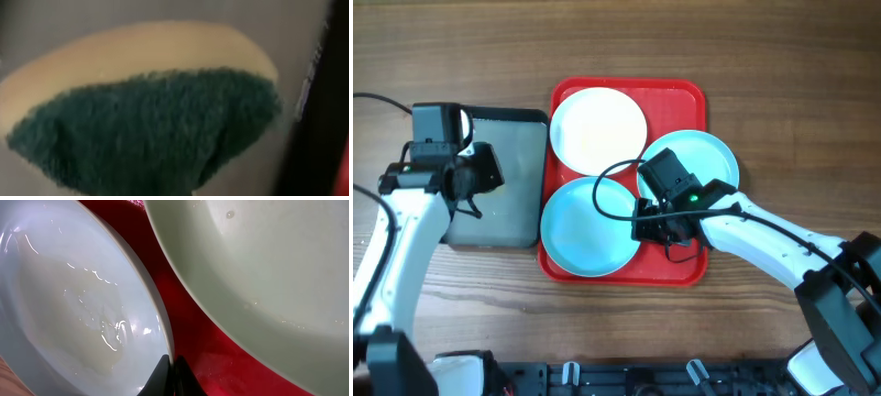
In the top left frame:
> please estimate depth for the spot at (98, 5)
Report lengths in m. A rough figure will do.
Estimated at 0.19 m.
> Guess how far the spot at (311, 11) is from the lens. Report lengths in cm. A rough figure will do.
Roughly 21 cm from the viewpoint.
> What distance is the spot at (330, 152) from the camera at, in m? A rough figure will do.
Approximately 0.19 m.
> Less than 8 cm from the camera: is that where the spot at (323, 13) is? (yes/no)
no
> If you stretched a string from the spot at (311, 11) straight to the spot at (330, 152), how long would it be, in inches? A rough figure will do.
~3 in
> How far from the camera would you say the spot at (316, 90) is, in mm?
Estimated at 205 mm.
